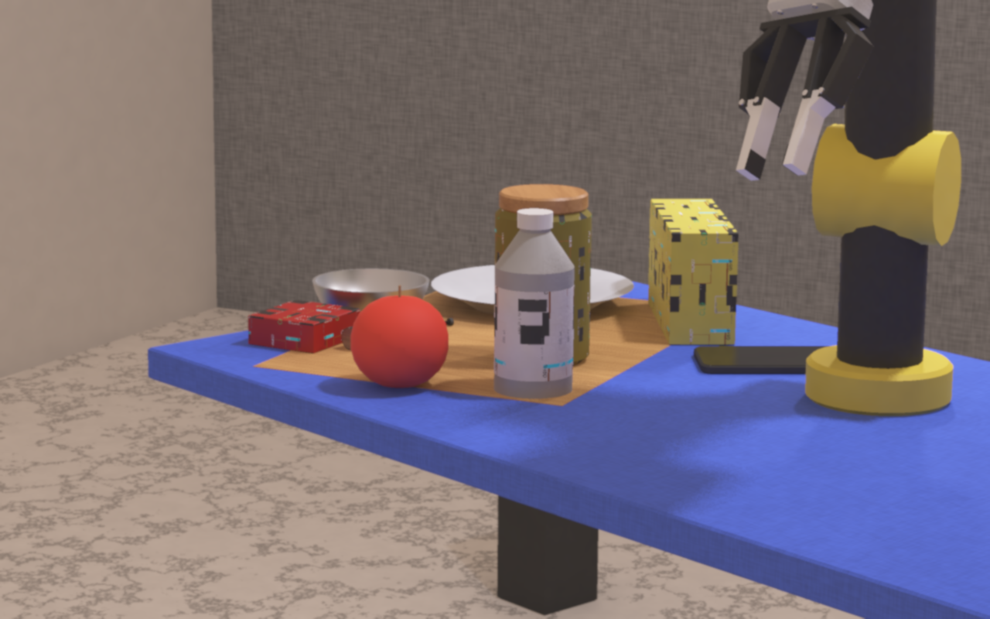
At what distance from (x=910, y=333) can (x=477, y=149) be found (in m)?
4.246

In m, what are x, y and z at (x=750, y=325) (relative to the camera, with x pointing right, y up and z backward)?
(0.245, -0.015, -2.320)

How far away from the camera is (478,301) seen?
2.316 metres

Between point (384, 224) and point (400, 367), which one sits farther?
point (384, 224)

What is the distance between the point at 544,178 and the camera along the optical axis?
613.7cm

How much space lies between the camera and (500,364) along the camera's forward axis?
2.047 meters

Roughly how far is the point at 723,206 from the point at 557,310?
12.903 ft

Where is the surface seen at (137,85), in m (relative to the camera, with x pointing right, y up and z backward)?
(-0.925, 0.579, -6.258)

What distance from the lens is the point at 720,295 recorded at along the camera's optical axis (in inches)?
87.64

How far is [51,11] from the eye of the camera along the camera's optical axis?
591.5 centimetres

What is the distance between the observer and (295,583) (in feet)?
14.504

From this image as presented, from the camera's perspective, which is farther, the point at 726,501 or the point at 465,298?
the point at 465,298

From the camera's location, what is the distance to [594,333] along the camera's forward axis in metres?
2.277

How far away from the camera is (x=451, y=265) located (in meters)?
6.315

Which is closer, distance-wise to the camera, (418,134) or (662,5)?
(662,5)

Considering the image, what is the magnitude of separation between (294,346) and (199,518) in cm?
265.7

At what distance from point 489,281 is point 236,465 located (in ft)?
9.151
